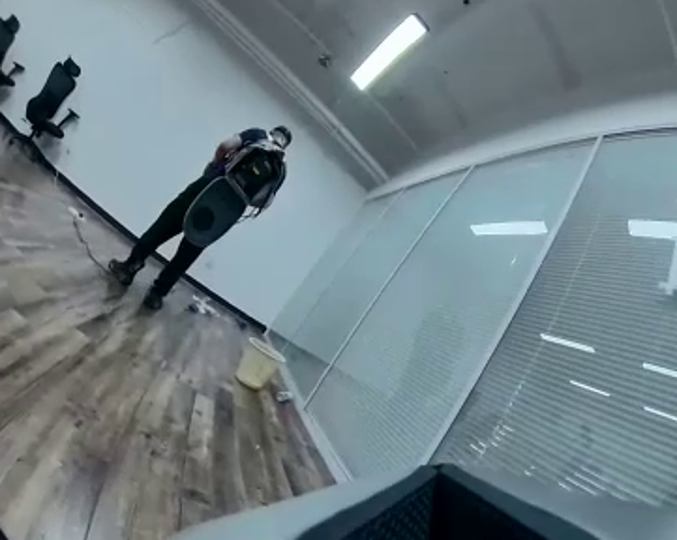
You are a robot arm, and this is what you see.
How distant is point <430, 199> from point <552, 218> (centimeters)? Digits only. 139.9
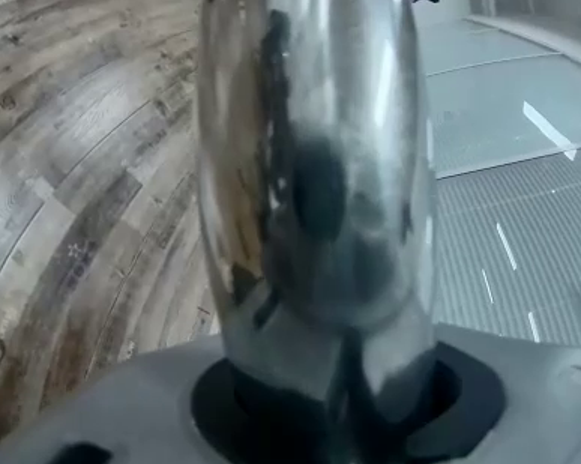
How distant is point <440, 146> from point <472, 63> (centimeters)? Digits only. 120.1
